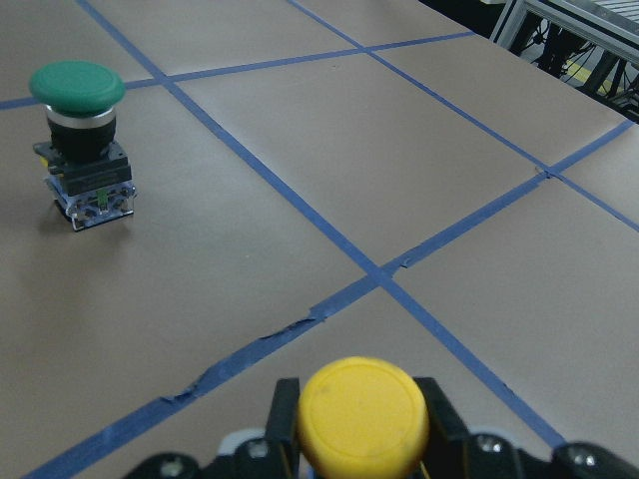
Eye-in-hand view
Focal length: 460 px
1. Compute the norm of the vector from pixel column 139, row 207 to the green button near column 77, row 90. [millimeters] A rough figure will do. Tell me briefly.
Straight line: 81 mm.
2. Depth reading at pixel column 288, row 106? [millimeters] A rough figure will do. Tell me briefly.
Roughly 386 mm.
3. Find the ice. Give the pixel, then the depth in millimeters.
I don't see any ice in this image.
